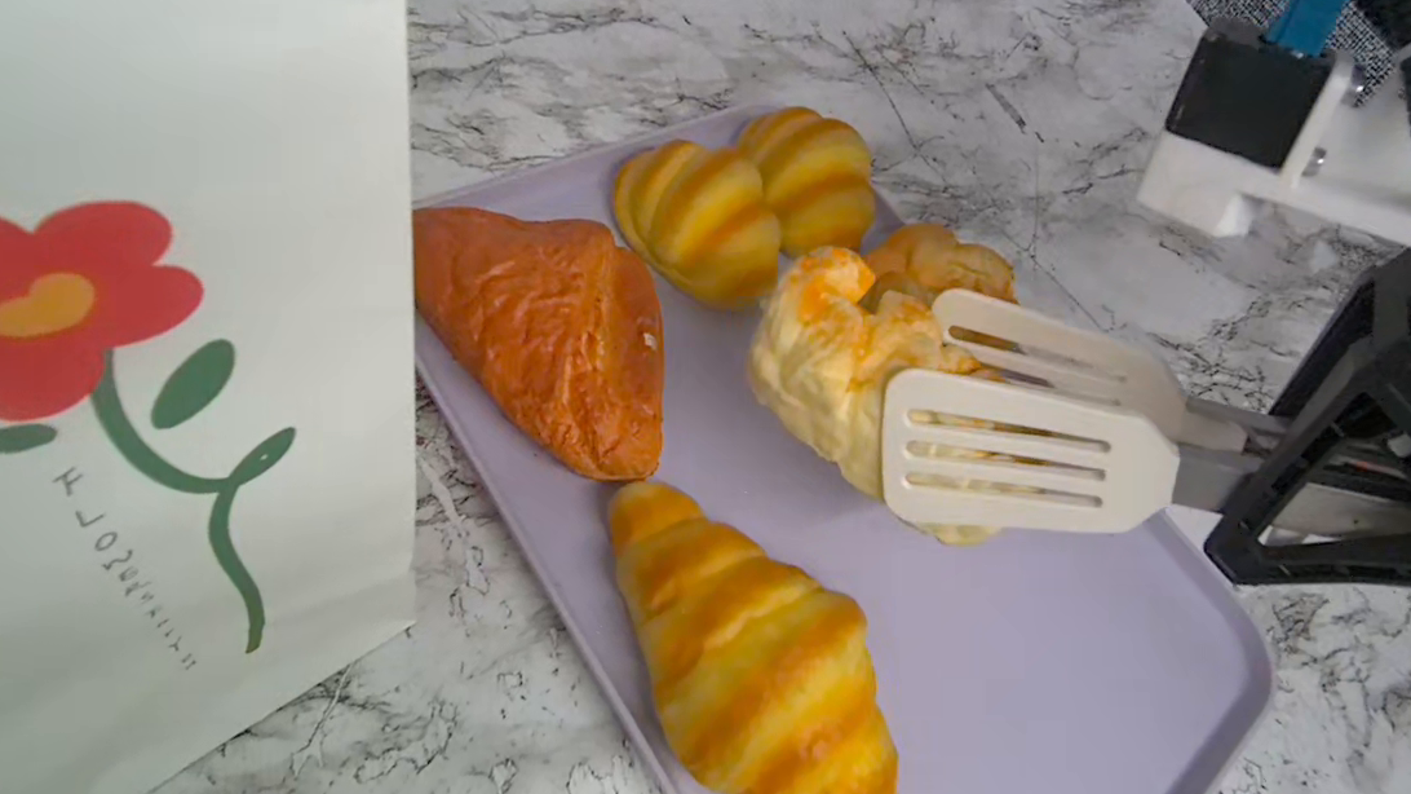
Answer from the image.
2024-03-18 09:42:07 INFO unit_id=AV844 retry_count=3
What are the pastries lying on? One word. Tray
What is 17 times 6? 17 times 6 is 102.
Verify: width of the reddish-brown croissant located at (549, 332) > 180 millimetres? No.
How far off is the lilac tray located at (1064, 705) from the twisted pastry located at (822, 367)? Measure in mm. 182 millimetres.
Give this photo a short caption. Slotted gripper jaws reach for a pastry among several others beside a flower-print bag.
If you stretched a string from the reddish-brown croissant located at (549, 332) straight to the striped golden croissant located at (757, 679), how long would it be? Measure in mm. 143 millimetres.
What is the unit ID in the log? The unit ID is AV844.
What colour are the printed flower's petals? Red
